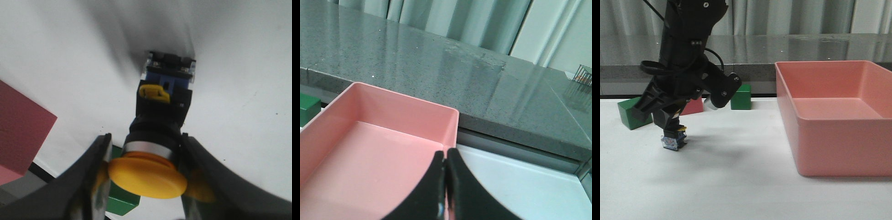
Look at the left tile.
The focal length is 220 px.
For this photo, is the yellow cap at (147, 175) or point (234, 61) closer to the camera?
yellow cap at (147, 175)
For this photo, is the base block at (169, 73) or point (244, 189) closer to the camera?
point (244, 189)
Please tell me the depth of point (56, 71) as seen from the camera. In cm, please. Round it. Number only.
17
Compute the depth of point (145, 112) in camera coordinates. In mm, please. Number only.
122
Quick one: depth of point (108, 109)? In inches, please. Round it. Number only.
7
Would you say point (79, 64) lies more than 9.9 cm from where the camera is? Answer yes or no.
Yes
